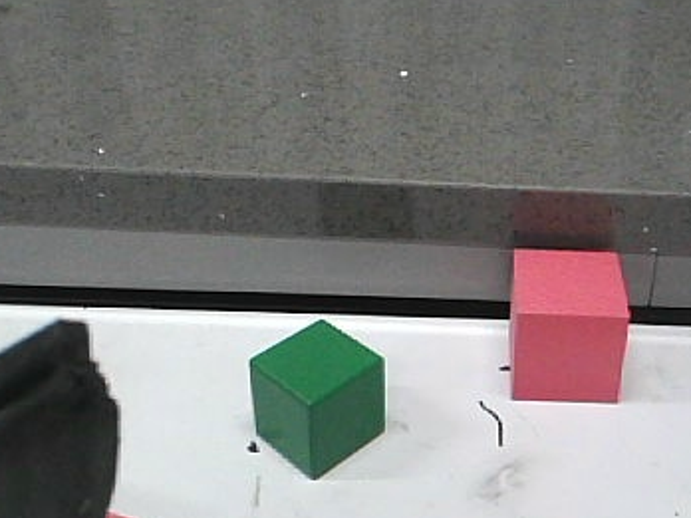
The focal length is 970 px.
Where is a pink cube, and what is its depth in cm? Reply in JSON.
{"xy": [568, 310], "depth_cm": 50.5}
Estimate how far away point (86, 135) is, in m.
0.578
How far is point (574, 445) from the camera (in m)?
0.507
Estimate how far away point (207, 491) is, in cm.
47.2
